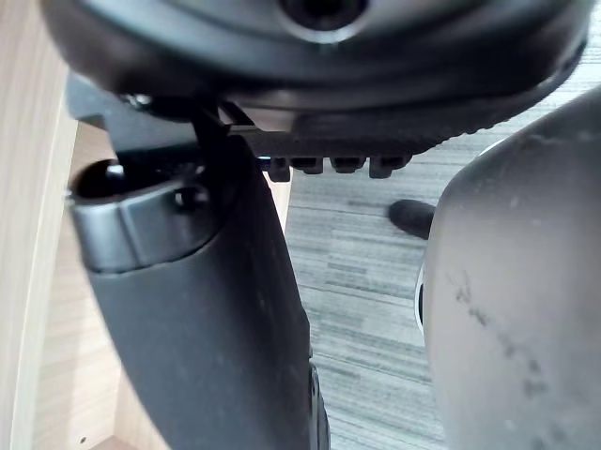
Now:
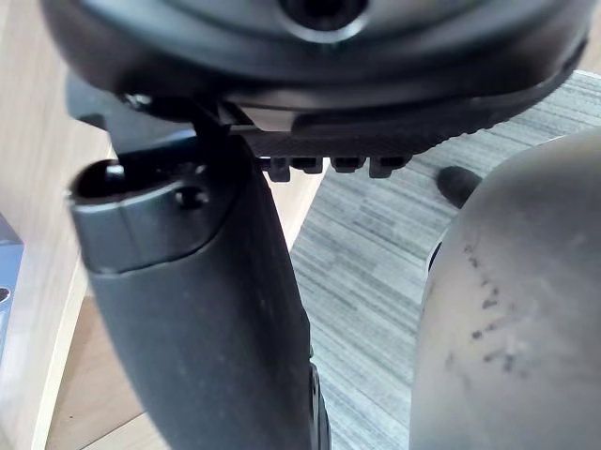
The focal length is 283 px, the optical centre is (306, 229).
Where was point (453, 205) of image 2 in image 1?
[414, 236]
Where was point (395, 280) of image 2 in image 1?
[388, 329]
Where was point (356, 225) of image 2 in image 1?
[330, 284]
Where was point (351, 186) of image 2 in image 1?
[313, 246]
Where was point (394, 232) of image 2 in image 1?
[369, 279]
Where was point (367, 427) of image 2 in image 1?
out of view
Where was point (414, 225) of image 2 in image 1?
[385, 266]
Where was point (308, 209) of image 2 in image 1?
hidden
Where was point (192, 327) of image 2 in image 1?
moved
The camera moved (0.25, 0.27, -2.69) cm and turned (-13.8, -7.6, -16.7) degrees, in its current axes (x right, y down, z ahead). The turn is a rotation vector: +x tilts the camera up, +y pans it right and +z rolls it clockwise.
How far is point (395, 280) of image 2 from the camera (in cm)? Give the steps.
Match in image 1: (388, 329)
Lens distortion: small
With the camera's turn undone = (388, 329) rotated by (13.8, 7.6, 16.7) degrees = (401, 284)
Disparity in x = 401 - 395 = 6 px, too small to triangulate
Estimated depth ≈ 57.4 cm
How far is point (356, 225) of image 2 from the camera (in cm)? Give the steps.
Match in image 1: (330, 284)
Lens distortion: small
With the camera's turn undone = (330, 284) rotated by (13.8, 7.6, 16.7) degrees = (360, 226)
Disparity in x = 360 - 356 = 4 px, too small to triangulate
Estimated depth ≈ 61.5 cm
